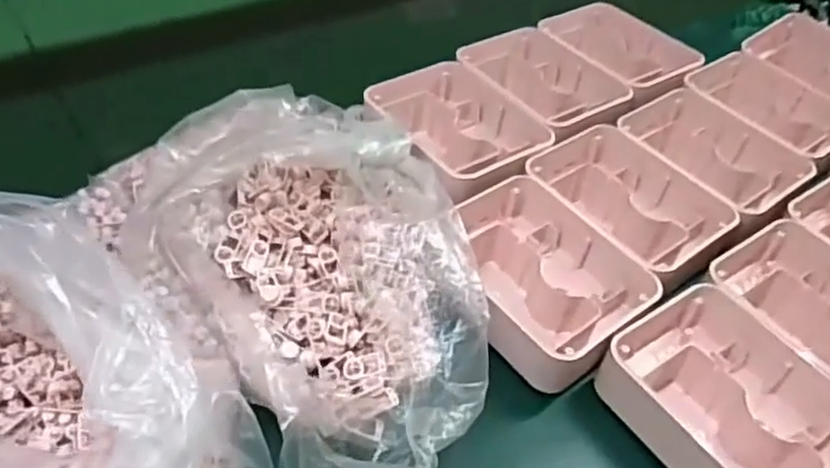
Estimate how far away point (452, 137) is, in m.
0.504
